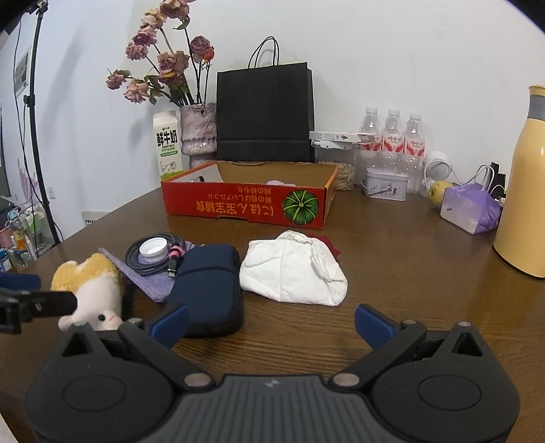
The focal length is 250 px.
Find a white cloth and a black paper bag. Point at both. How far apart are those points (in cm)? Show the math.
White cloth: at (294, 268), depth ≈ 26.4 cm
Black paper bag: at (265, 106), depth ≈ 56.3 cm
Gap in the image plane ≈ 37.1 cm
Depth gap = 56.3 - 26.4 = 29.9 cm
Straight-line distance = √(gap in the image plane² + depth gap²) = √(37.1² + 29.9²) = 47.6 cm
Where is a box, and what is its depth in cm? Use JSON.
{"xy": [216, 189], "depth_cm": 43.1}
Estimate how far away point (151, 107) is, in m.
0.75
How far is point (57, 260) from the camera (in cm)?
33.9
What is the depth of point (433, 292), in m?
0.25
